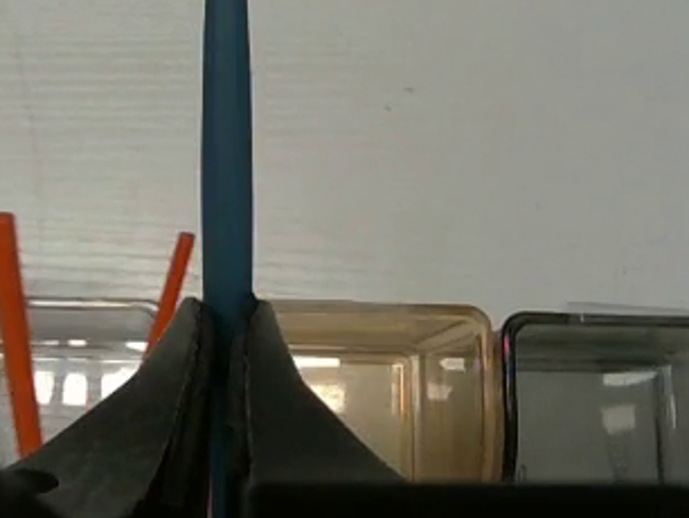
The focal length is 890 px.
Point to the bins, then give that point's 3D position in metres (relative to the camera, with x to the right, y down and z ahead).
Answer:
(381, 368), at (0.011, 0.035, 0.286)

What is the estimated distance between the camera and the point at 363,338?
27.7 centimetres

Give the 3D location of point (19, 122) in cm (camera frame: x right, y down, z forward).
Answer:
(-10.9, -4.6, 28.6)

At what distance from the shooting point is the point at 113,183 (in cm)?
28.7

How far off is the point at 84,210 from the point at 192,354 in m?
0.18

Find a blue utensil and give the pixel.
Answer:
(224,77)

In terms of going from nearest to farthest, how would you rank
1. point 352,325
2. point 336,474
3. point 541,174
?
point 336,474
point 352,325
point 541,174

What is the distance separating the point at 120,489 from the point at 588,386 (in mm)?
243

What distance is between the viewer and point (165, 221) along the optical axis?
0.29 m

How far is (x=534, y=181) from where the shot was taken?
0.30 meters

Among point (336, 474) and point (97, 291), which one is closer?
point (336, 474)

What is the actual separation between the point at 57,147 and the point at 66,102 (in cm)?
1.6

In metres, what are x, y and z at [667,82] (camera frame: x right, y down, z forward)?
(0.113, -0.062, 0.318)

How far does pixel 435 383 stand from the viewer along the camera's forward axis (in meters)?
0.28

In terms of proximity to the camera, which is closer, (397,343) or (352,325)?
(352,325)

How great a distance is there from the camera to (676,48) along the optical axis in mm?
321

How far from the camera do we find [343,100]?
11.87 inches

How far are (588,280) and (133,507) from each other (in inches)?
10.07

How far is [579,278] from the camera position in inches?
11.87
